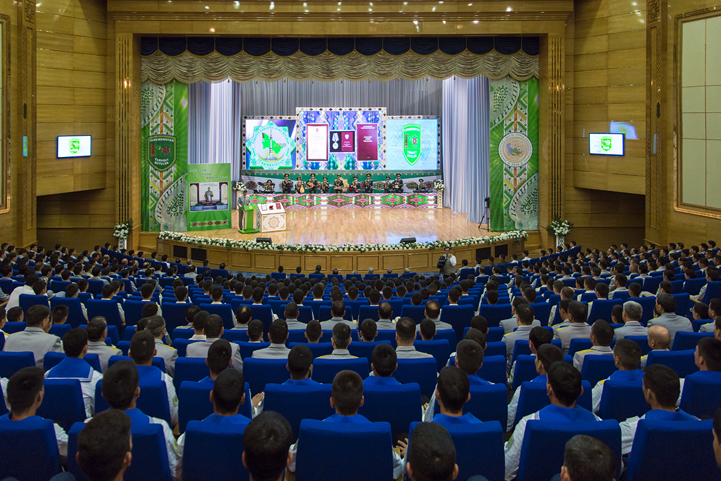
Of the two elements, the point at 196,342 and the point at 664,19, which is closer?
the point at 196,342

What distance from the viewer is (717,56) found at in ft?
45.1

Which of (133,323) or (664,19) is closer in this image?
(133,323)

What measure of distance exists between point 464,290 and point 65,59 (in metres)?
13.1

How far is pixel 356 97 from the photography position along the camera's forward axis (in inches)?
1113

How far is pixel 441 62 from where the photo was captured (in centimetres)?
1761

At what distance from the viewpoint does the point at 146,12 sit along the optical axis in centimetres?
1678

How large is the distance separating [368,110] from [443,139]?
369 centimetres

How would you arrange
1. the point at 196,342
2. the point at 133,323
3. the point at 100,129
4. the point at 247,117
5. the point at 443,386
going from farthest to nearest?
1. the point at 247,117
2. the point at 100,129
3. the point at 133,323
4. the point at 196,342
5. the point at 443,386

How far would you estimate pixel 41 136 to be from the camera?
15.7 metres

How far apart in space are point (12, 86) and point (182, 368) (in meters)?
13.4

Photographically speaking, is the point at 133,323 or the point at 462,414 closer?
the point at 462,414

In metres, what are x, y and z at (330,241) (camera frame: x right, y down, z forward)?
(-0.86, 0.03, 17.50)

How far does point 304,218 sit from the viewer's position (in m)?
22.7

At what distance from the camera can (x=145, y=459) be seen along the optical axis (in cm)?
284

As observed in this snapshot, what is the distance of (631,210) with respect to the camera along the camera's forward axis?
60.1 ft

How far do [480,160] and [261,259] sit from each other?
9.75 metres

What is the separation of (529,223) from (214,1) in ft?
36.5

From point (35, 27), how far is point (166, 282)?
29.1 ft

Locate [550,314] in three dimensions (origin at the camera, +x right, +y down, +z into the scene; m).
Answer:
(2.40, 0.93, 7.69)

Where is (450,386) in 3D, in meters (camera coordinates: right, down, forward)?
(0.46, 0.75, 3.12)

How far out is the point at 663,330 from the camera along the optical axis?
4.61 metres

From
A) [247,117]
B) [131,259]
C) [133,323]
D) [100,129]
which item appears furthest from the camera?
[247,117]
